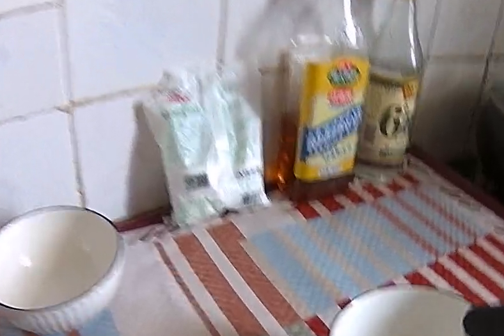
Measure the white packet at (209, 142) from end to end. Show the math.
Physical span ≈ 14.0 cm
Opposite edges: (190, 72), (227, 210)
Span in pixels = √((227 - 190)² + (210 - 72)²) = 143 px
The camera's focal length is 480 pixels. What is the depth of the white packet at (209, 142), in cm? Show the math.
Depth = focal length × physical span / span in pixels = 480 × 14.0 / 143 = 47.0 cm
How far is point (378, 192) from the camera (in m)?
0.565
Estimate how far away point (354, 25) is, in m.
0.449
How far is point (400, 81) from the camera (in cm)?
50.2
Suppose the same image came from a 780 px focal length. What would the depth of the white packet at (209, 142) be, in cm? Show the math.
Depth = focal length × physical span / span in pixels = 780 × 14.0 / 143 = 76.4 cm
